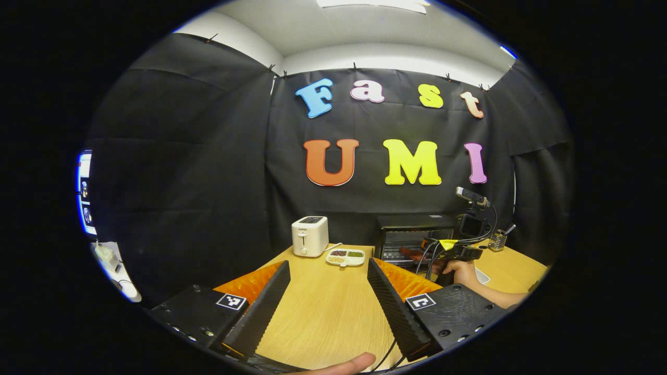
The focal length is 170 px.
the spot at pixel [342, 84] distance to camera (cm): 91.7
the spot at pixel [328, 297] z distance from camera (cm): 36.5
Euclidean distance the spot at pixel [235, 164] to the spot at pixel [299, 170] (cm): 35.5
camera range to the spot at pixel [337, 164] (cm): 89.1
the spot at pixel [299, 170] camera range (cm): 90.7
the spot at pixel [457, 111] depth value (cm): 76.3
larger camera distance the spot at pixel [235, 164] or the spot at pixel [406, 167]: spot at pixel [406, 167]
